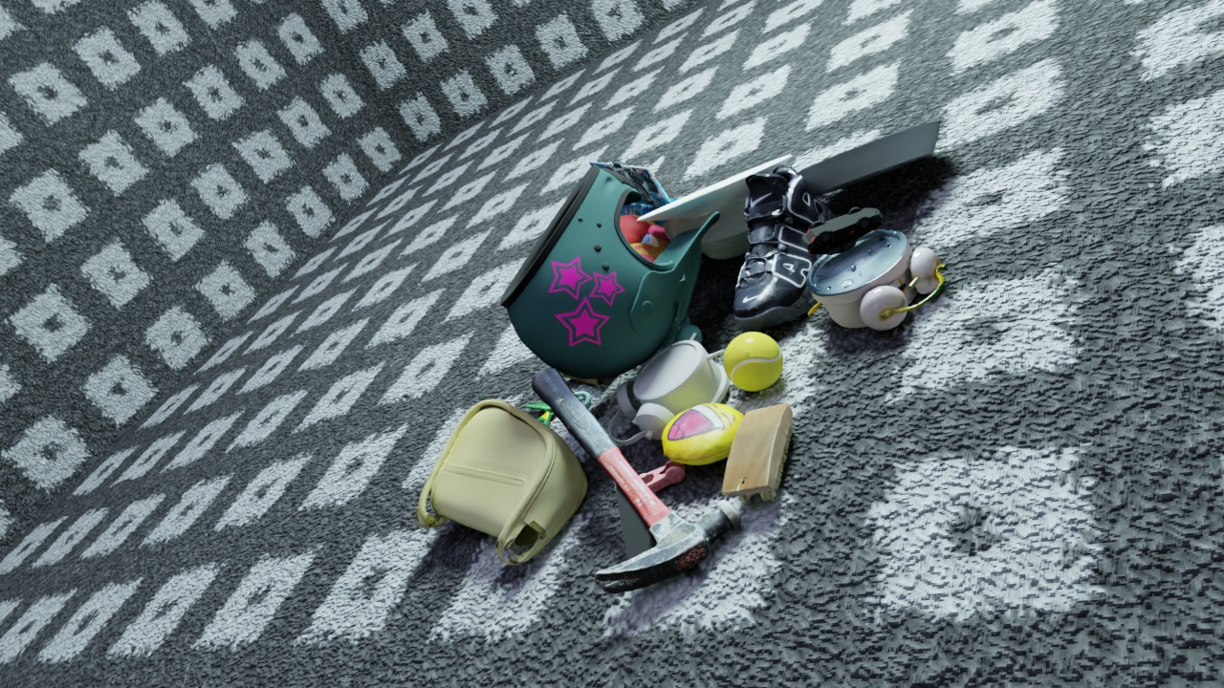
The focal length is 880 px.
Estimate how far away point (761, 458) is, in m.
0.834
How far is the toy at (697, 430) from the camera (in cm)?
92.1
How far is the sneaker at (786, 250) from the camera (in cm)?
108.4
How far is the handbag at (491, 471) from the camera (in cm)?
104.1
